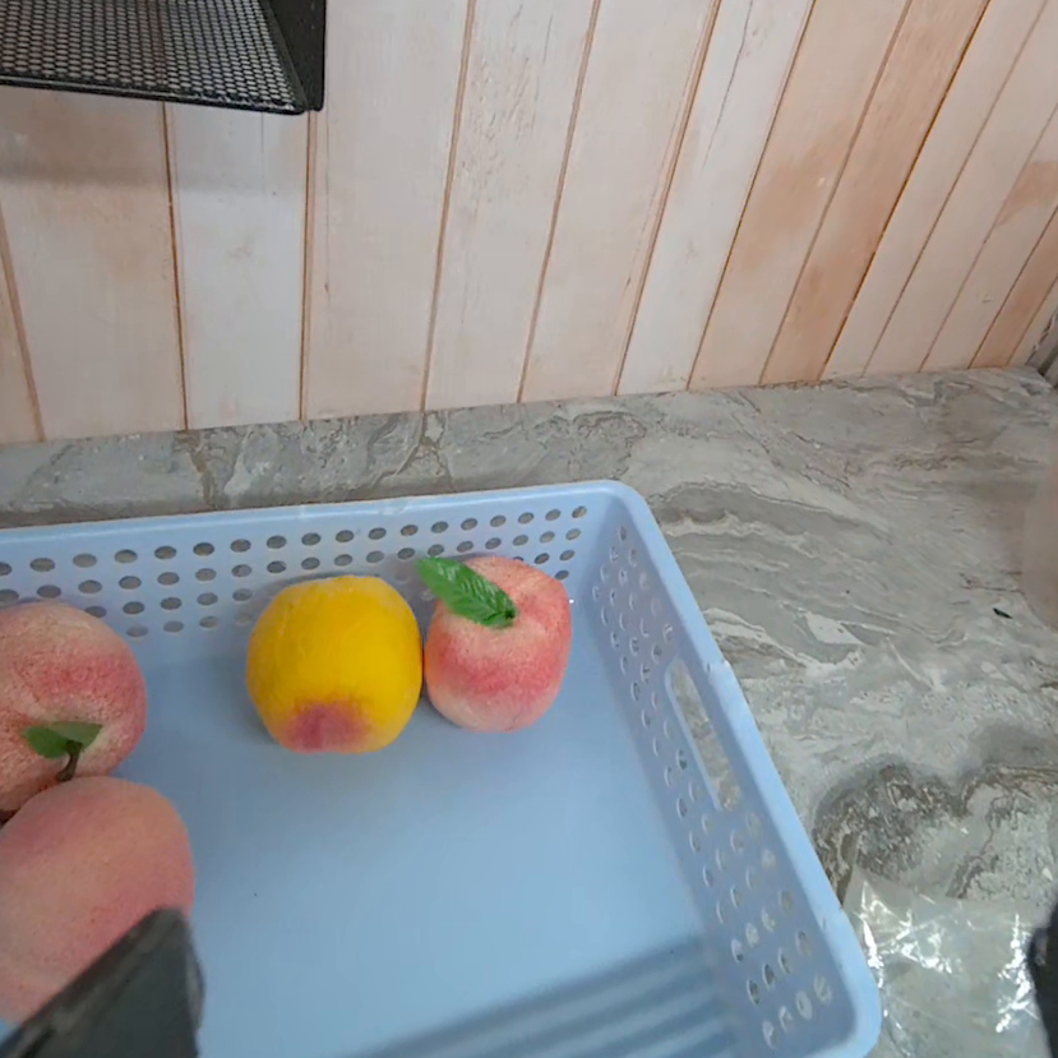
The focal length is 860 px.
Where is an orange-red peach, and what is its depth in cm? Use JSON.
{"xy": [495, 674], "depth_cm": 37.7}
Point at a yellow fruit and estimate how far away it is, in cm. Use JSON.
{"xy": [333, 664], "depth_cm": 35.3}
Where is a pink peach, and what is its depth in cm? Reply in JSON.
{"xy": [36, 664], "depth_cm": 31.1}
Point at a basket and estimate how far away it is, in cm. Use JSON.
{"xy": [530, 951], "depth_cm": 35.5}
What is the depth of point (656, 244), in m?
0.57
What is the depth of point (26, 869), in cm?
26.8
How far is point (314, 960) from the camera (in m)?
0.33
